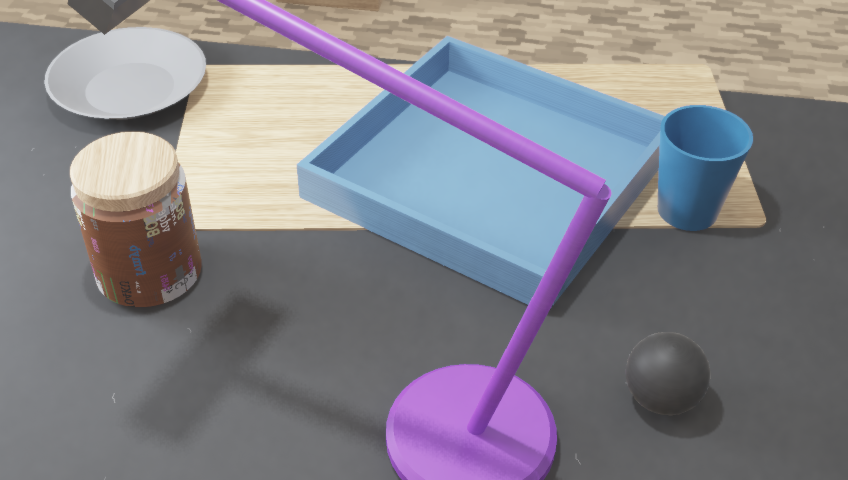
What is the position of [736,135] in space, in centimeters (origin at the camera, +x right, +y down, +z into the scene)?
(24.9, -8.3, 84.9)

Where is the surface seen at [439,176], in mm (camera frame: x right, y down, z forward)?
(13, -54, 913)

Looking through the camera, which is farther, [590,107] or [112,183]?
[590,107]

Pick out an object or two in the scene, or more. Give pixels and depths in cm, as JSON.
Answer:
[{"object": "plate", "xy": [125, 73], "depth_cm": 102.0}, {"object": "cup", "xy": [693, 177], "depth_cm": 82.4}]

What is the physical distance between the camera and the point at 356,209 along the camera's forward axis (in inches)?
33.89

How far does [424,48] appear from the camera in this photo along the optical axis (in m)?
2.518

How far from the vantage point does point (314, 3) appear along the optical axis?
2.640 metres

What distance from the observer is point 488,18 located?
2615 millimetres

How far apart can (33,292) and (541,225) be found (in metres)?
0.402

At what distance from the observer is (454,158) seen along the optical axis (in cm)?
93.0

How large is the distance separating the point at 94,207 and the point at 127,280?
67mm

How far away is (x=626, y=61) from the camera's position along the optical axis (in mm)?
2487

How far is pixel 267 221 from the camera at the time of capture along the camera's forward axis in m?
0.874

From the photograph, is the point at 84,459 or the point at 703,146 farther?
the point at 703,146

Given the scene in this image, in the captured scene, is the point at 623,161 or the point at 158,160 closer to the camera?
the point at 158,160

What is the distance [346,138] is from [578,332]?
0.871 ft

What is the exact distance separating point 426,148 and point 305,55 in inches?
7.59

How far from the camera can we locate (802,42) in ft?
8.375
